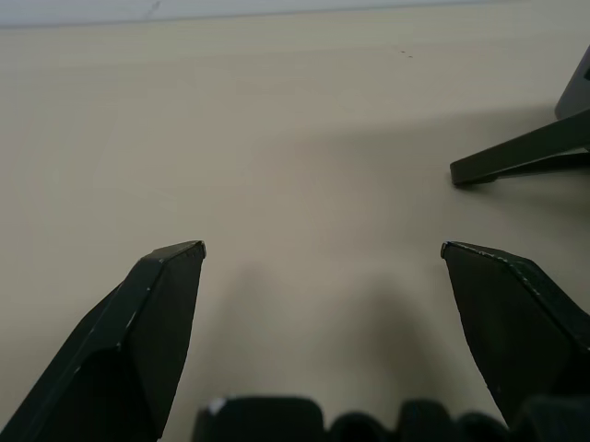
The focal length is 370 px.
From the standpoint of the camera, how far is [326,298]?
0.12 m

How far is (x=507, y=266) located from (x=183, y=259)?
0.232 ft

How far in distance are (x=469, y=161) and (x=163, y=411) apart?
14.3 cm

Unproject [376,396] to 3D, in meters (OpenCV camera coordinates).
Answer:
(0.022, 0.047, 0.096)

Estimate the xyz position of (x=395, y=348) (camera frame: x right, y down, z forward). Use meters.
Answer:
(0.029, 0.036, 0.104)

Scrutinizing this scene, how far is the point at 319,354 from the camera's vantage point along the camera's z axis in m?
0.10

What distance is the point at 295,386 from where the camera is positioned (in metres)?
0.10

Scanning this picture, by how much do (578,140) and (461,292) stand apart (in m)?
0.07

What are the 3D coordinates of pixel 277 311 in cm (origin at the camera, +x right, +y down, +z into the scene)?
(-0.6, 2.8, 11.2)

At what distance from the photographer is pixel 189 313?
8.6cm

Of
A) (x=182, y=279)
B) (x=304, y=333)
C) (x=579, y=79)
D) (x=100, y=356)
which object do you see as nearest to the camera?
(x=100, y=356)

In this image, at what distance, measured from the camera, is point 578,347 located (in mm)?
57

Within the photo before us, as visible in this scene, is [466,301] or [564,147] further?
[564,147]

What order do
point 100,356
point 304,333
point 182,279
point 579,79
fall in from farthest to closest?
point 579,79, point 304,333, point 182,279, point 100,356

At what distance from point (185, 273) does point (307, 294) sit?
0.149 feet

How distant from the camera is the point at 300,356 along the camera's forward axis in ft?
0.34

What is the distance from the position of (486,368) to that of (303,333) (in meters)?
0.05

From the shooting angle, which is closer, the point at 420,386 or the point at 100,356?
the point at 100,356

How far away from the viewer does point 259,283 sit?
0.12 metres

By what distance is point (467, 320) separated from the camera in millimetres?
87

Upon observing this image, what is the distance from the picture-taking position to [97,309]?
2.51 inches

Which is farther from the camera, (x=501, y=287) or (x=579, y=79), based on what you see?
(x=579, y=79)

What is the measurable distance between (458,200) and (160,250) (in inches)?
4.94
